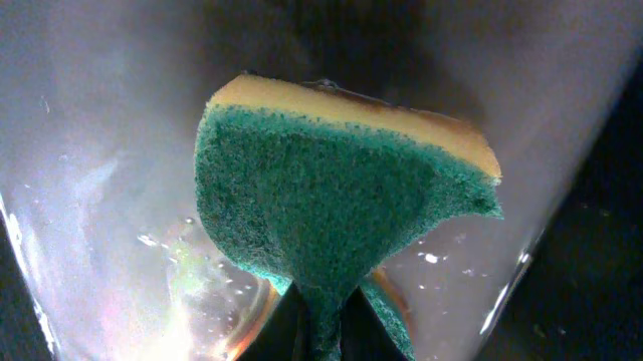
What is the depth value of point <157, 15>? Its depth is about 0.077m.
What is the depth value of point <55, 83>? Its depth is about 0.086m.
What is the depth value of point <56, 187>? Its depth is about 0.102m.
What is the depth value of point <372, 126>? Its depth is about 0.061m.
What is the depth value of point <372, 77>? Its depth is about 0.081m.
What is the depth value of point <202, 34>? Its depth is about 0.079m.
